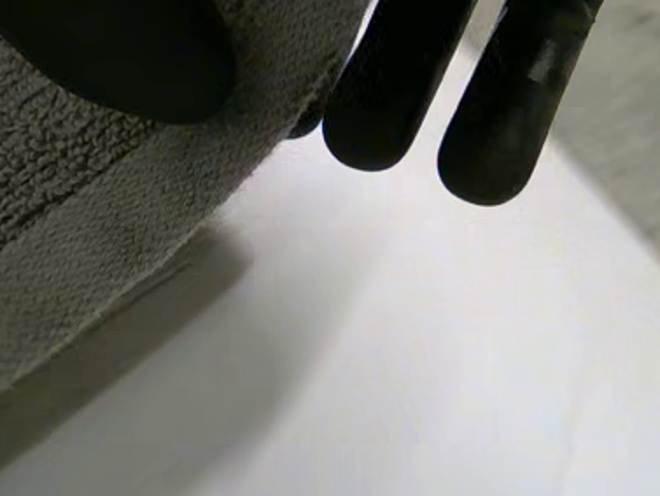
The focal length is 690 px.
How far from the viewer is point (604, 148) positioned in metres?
0.560

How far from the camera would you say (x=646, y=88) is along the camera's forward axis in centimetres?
52.9

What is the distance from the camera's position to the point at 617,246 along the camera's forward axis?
0.531 metres

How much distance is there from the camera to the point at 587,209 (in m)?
0.533

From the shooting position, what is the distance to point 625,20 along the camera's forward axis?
0.515m

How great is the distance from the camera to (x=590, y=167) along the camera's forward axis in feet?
1.873

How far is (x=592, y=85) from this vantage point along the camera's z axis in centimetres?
54.4

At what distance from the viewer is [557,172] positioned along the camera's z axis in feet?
1.763
